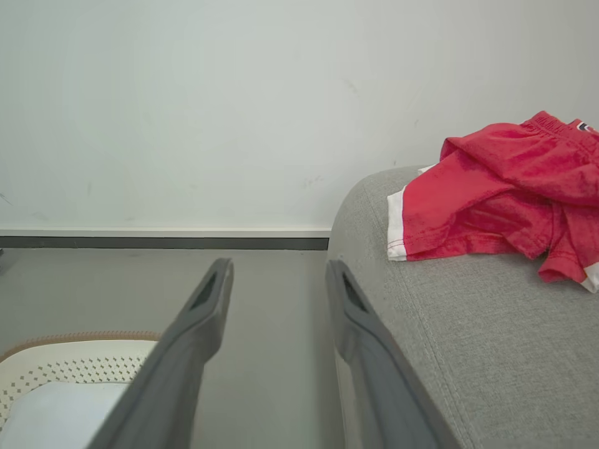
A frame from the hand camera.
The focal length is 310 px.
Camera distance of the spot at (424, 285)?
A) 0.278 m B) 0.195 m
A
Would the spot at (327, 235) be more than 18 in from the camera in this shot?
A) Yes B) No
A
